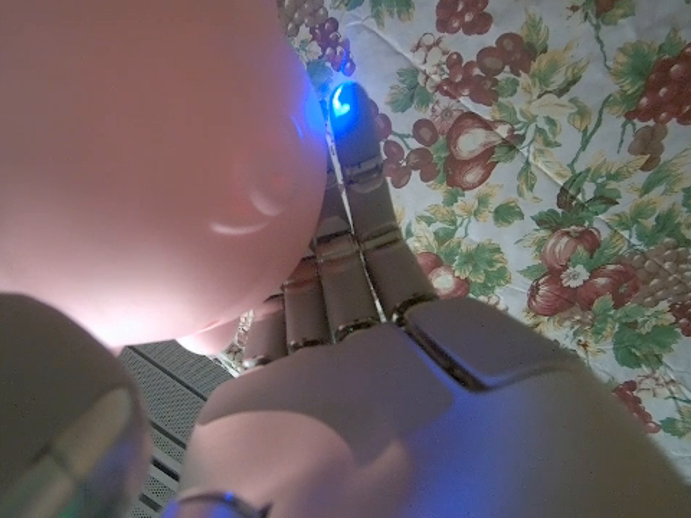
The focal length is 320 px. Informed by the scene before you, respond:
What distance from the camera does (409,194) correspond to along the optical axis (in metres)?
0.481

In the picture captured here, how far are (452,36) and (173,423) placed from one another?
138.3cm

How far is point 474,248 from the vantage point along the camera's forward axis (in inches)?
19.50

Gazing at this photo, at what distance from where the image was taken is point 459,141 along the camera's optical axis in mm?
448

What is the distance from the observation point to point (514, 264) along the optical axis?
0.499 m

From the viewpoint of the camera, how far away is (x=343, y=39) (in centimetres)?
41.9

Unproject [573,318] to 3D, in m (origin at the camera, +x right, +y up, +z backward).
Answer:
(0.320, -0.080, -0.521)

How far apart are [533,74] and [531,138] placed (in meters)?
0.066

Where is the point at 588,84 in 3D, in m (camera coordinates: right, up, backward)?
(0.265, 0.180, -0.415)

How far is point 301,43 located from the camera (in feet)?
1.402

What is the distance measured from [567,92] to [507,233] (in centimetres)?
16.0

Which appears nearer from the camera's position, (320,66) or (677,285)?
(320,66)

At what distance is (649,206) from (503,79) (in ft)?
0.752

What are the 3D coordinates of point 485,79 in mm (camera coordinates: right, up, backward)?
(161, 195, -420)

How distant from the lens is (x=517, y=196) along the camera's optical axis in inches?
18.33

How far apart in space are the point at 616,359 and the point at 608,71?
0.364m

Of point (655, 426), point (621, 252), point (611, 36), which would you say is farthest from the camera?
point (655, 426)

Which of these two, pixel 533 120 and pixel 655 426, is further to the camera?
pixel 655 426

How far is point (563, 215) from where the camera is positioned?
469 millimetres

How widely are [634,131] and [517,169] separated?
115mm

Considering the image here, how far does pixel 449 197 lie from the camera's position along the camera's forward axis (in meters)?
0.475

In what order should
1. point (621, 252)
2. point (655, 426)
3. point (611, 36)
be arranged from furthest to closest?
point (655, 426)
point (621, 252)
point (611, 36)
